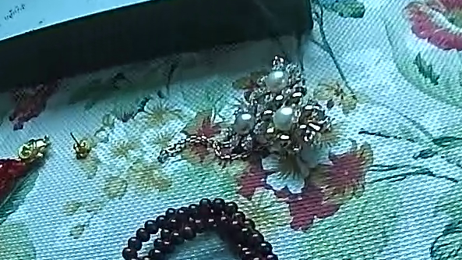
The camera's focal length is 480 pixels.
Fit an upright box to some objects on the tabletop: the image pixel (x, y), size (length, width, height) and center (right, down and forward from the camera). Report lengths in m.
pearl brooch: [277, 116], [0.063, 0.037, 0.018], [0.005, 0.003, 0.185] m

